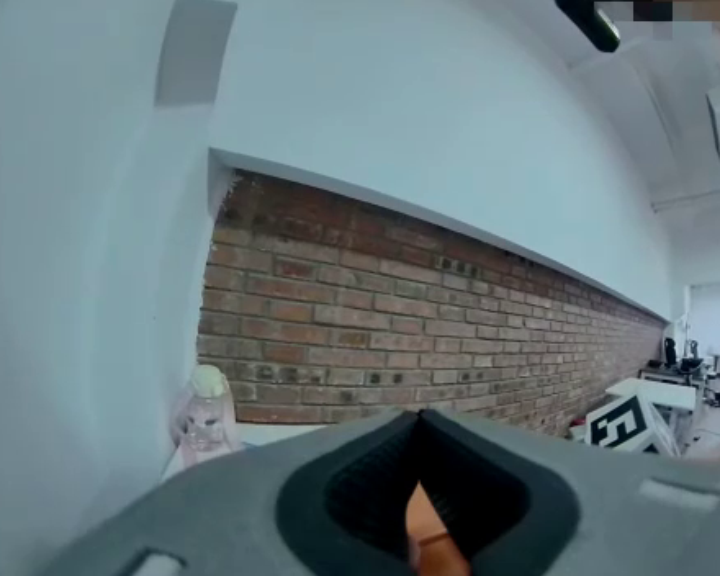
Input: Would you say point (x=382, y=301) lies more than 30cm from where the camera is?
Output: Yes.
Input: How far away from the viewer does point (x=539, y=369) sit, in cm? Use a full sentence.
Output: Point (x=539, y=369) lies at roughly 100.6cm from the camera.
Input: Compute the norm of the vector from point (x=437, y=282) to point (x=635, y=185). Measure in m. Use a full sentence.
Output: A string stretched from point (x=437, y=282) to point (x=635, y=185) would measure 2.850m.
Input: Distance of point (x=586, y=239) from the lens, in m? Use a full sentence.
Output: Along the camera's viewing axis, point (x=586, y=239) is 0.979m out.
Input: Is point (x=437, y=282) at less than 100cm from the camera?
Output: Yes.
